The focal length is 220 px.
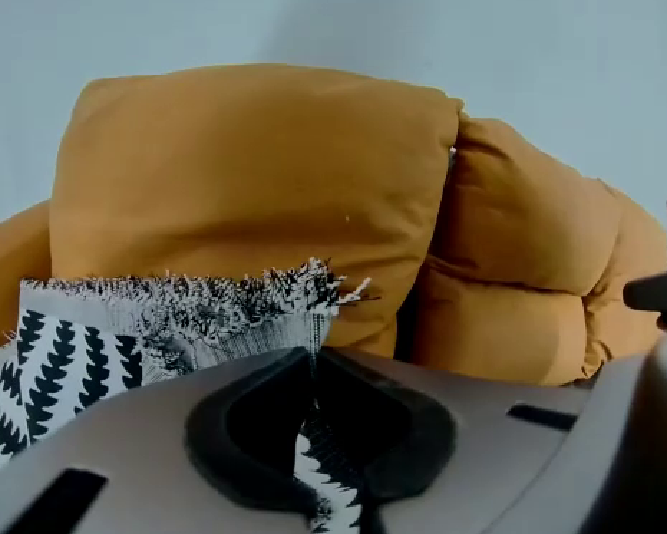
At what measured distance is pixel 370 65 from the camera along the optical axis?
0.236 meters

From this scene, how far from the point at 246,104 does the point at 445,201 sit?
20.7 centimetres

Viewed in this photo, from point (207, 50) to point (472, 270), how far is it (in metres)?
0.477

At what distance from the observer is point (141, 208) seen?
12.7 centimetres

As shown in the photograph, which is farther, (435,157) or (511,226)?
(511,226)

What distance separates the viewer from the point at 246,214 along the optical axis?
13.6 cm

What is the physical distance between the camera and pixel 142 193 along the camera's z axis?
12.5 centimetres

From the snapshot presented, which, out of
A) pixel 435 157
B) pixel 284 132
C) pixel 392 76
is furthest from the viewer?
pixel 392 76

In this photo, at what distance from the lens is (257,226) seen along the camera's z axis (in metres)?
0.139

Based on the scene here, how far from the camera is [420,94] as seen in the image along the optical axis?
0.488ft

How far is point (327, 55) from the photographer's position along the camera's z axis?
227 mm

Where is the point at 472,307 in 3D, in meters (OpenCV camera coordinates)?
(0.150, 0.046, 0.218)

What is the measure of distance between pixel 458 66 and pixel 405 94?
22.2 cm

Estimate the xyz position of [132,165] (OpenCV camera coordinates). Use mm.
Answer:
(-161, -79, 121)

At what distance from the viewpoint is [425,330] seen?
0.235 meters

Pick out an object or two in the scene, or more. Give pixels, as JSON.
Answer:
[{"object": "blanket", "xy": [79, 359]}]

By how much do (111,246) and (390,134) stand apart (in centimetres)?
24.7

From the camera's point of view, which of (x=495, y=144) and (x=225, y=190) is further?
(x=495, y=144)
